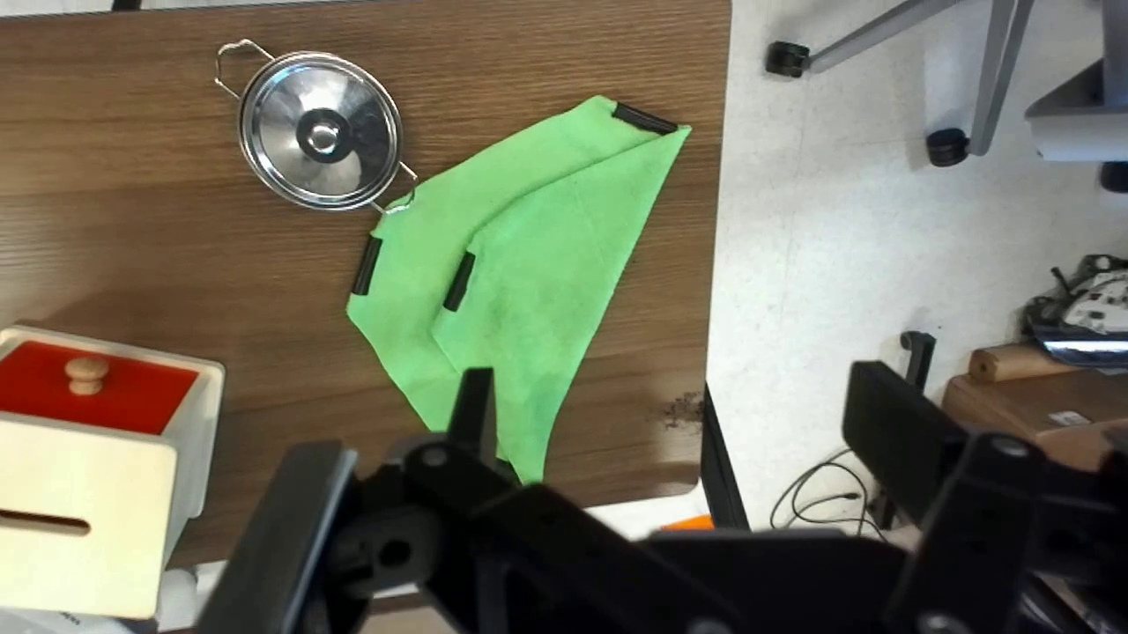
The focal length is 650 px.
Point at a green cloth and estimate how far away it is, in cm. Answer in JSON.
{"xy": [546, 282], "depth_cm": 50.5}
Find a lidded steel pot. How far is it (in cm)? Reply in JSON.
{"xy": [322, 132], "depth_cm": 41.8}
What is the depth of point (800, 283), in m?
1.236
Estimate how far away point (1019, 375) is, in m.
1.321
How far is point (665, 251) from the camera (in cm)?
51.6
